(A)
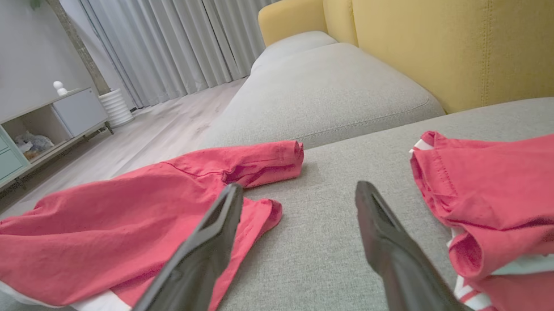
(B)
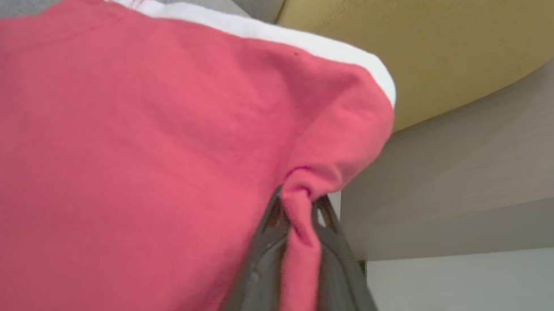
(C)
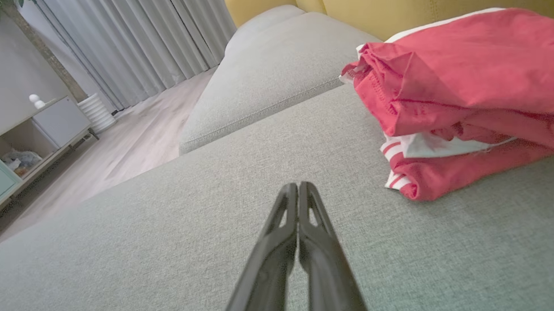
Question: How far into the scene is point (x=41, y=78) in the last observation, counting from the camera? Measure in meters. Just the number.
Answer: 2.92

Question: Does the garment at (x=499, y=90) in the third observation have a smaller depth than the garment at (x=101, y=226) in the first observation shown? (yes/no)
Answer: yes

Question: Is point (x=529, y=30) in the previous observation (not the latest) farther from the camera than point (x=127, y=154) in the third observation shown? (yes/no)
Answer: no

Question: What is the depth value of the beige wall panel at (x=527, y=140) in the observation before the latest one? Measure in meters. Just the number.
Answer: 0.39

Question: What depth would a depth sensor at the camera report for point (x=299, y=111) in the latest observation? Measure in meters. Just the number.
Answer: 0.40

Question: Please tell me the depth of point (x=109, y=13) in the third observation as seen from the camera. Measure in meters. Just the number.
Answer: 3.30

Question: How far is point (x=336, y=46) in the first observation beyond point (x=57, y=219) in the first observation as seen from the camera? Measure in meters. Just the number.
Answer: 1.05

